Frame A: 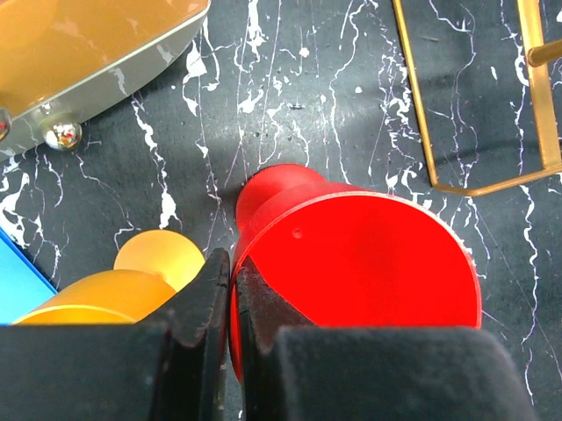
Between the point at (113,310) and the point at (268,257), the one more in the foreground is the point at (113,310).
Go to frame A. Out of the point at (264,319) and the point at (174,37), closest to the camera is the point at (264,319).
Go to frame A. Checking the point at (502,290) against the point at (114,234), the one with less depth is the point at (114,234).
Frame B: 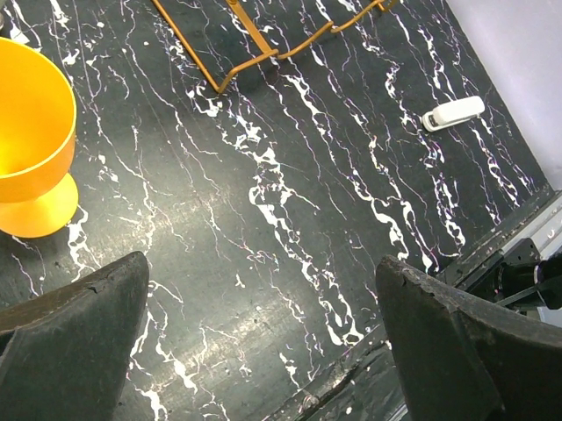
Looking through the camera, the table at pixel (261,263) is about 41 cm away.
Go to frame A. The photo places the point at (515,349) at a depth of 34 cm.
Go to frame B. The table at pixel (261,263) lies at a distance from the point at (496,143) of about 48 cm.
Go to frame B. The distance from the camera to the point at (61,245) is 33 cm.
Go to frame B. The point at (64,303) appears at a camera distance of 9 cm.
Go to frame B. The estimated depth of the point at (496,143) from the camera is 65 cm.
